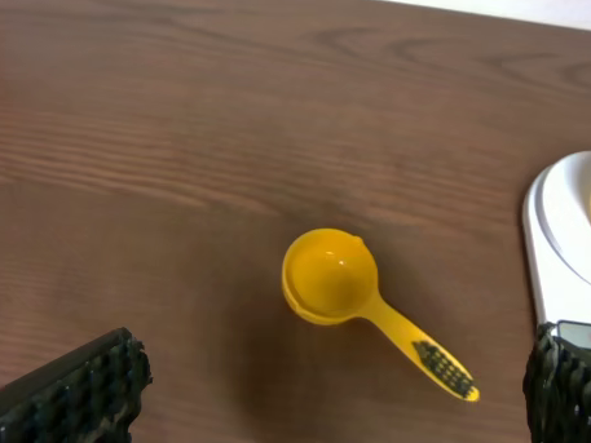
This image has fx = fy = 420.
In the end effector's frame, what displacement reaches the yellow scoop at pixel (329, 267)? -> 0.7 cm left / 9.7 cm down / 18.1 cm forward.
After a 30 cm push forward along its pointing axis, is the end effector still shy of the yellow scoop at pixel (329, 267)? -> Nope.
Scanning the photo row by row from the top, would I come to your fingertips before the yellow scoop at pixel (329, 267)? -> Nope.
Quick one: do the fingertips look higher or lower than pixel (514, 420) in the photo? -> Higher.
